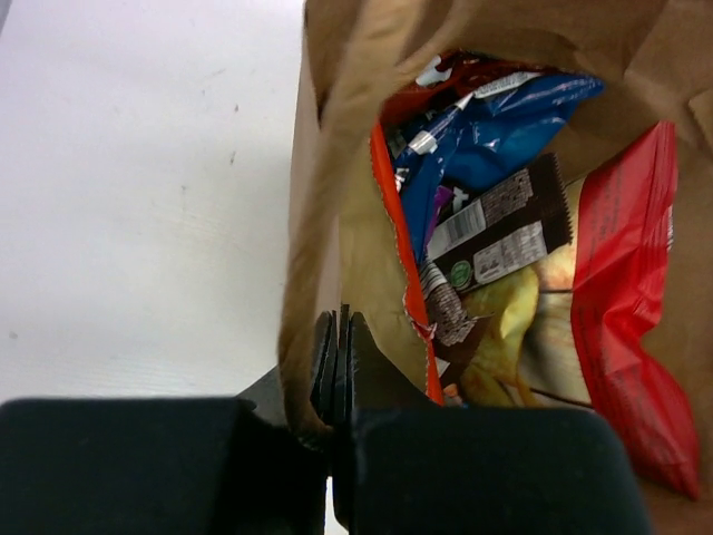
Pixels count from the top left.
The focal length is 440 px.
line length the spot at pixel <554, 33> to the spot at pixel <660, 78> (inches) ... 2.1
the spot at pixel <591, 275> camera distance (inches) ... 8.5
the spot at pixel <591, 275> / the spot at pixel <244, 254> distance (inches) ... 11.3
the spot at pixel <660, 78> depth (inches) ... 7.9
